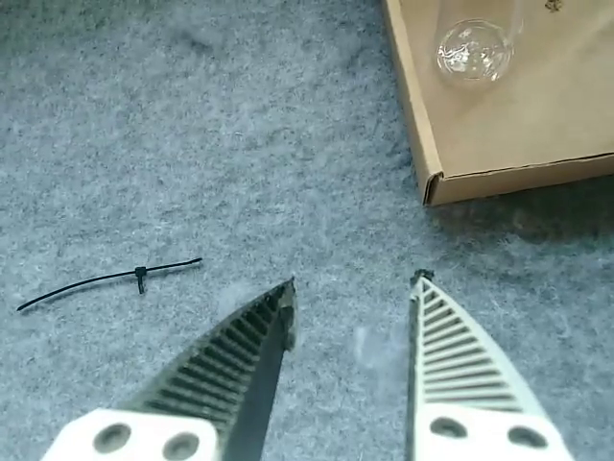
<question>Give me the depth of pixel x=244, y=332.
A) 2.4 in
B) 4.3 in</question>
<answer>B</answer>
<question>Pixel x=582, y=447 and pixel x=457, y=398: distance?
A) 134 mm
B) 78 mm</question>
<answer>A</answer>
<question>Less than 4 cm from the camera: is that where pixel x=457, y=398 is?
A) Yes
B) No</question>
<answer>B</answer>
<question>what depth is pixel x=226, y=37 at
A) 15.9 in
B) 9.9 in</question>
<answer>B</answer>
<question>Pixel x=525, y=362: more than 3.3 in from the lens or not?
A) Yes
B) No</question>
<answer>A</answer>
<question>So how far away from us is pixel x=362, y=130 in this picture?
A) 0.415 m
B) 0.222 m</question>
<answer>B</answer>
